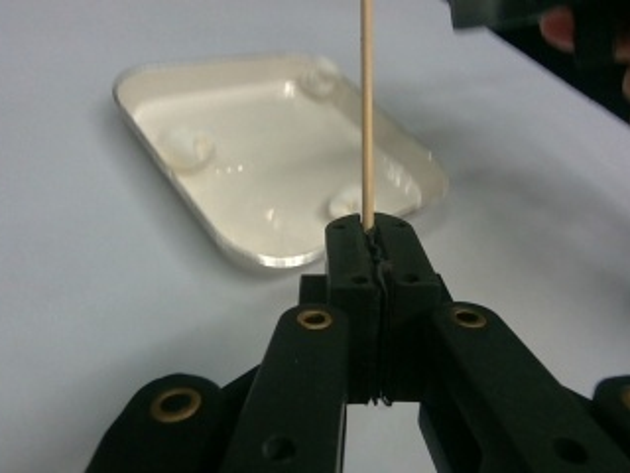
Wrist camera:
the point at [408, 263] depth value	82 millimeters
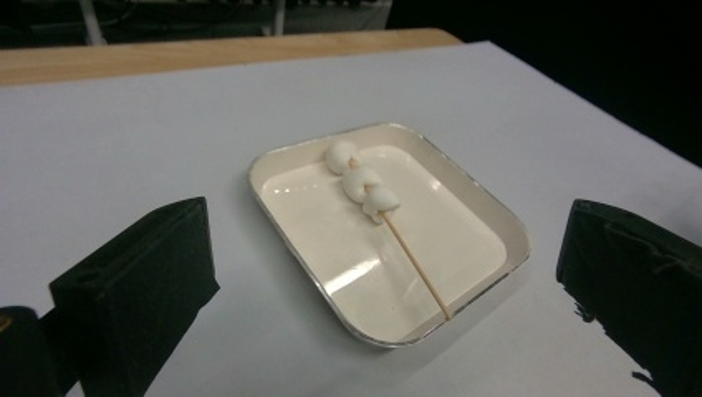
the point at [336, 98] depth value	343 millimeters
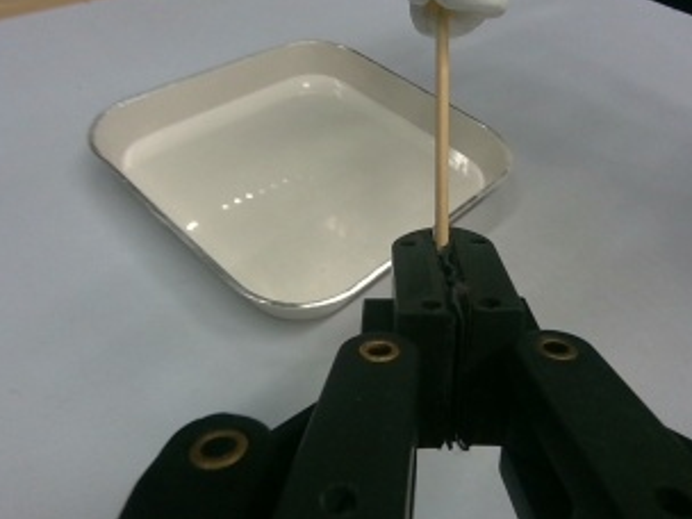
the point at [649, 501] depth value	45 millimeters
